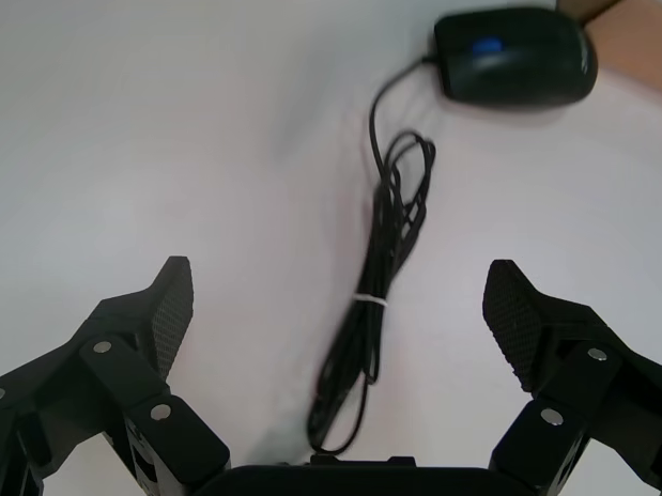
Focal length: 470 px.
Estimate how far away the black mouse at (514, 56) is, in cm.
29.9
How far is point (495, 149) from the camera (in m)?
0.298
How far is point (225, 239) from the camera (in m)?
0.243
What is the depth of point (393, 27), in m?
0.294
